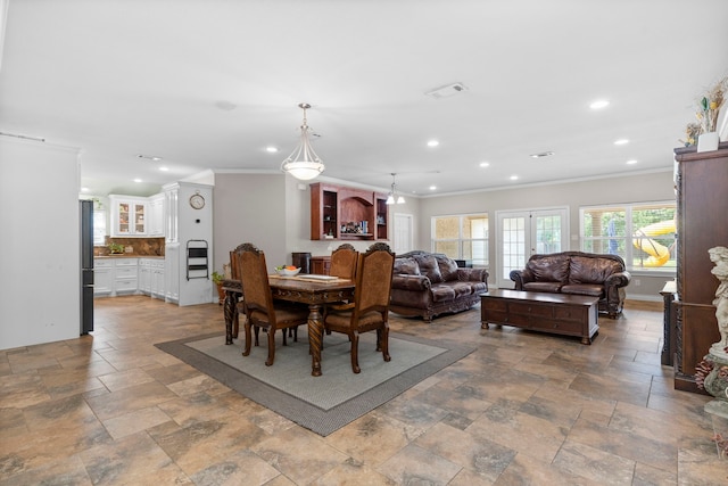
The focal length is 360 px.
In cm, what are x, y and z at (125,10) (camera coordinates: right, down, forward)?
(-143, -139, 214)

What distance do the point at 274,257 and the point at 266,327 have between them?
351 centimetres

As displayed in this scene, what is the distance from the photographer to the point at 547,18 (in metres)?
2.23

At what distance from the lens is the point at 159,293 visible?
748 centimetres

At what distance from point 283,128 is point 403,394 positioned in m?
3.27

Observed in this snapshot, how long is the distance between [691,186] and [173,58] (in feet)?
13.4

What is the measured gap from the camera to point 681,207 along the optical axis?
2.84 meters

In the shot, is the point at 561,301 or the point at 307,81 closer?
the point at 307,81

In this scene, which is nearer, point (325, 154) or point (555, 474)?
point (555, 474)

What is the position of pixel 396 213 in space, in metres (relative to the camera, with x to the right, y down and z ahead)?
(0.87, -0.79, 9.55)

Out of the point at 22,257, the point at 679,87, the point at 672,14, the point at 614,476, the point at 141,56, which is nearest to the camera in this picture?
the point at 614,476

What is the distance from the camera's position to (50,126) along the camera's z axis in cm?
412

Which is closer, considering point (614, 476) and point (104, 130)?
point (614, 476)

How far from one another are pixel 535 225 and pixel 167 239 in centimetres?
800

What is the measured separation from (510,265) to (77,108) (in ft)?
28.0

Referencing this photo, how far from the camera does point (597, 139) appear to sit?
484cm

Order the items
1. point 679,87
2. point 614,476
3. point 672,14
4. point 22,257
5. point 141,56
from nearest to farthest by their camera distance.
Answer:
point 614,476 < point 672,14 < point 141,56 < point 679,87 < point 22,257

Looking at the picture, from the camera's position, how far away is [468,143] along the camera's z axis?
509 centimetres

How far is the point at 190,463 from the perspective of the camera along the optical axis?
1875 millimetres

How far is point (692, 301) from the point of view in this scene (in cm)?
274

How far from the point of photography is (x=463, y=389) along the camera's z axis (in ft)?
9.18

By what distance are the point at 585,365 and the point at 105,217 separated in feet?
32.5

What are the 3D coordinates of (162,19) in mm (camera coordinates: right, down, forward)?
(-1260, -1392, 2225)
